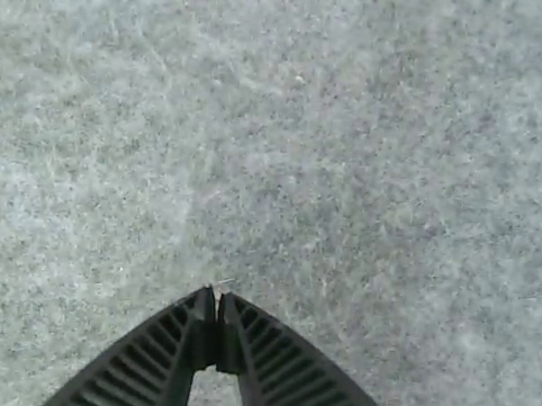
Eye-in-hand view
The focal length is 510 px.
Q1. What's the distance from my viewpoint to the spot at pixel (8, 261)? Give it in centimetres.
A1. approx. 16.7 cm

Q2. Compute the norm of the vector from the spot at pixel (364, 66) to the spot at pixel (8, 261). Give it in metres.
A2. approx. 0.139 m

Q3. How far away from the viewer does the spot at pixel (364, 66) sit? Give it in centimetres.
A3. approx. 18.3 cm

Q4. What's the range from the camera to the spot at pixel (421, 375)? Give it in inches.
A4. approx. 6.3 in

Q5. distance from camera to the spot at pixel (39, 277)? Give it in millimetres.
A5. approx. 166 mm

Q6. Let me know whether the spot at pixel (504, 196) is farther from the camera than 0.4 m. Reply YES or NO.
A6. NO

